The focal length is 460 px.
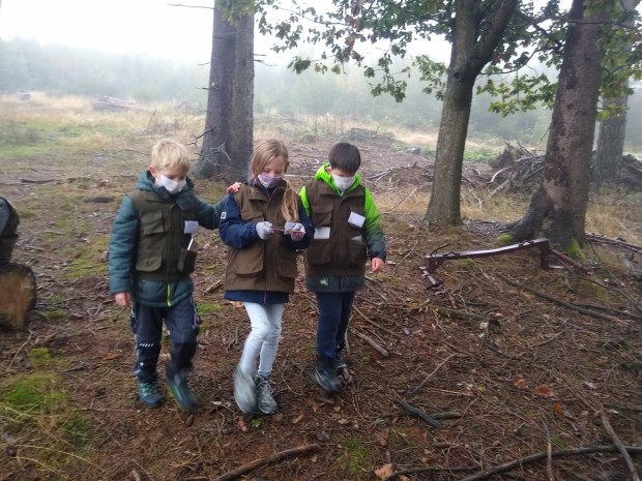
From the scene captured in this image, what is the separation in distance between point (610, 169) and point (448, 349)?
10676 millimetres

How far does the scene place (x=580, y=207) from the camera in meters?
6.12

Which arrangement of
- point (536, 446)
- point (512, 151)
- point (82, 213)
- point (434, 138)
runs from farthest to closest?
point (434, 138) > point (512, 151) > point (82, 213) > point (536, 446)

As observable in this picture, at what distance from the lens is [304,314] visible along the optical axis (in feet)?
14.3

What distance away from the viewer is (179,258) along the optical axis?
277cm

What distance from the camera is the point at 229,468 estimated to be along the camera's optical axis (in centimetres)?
251

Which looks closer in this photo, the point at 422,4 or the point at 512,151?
the point at 422,4

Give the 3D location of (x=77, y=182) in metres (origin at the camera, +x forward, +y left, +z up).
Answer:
(8.77, 4.65, 1.10)

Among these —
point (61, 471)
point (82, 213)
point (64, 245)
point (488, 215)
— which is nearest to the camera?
point (61, 471)

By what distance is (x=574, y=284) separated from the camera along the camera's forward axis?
527 cm

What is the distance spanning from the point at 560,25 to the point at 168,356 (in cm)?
642

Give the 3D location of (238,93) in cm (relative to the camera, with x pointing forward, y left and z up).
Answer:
(870, 155, 278)

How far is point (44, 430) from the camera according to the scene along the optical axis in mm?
2615

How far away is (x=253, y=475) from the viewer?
2.46 m

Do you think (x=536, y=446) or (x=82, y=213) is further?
(x=82, y=213)

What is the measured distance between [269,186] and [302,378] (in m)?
1.48

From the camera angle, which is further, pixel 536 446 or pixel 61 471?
pixel 536 446

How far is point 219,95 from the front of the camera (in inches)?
348

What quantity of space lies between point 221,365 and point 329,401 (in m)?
0.89

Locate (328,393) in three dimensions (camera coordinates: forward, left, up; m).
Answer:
(3.19, -0.05, -1.06)

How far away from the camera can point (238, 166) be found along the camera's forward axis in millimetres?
8859

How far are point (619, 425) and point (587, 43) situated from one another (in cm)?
481

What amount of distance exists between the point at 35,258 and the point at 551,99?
24.8 feet
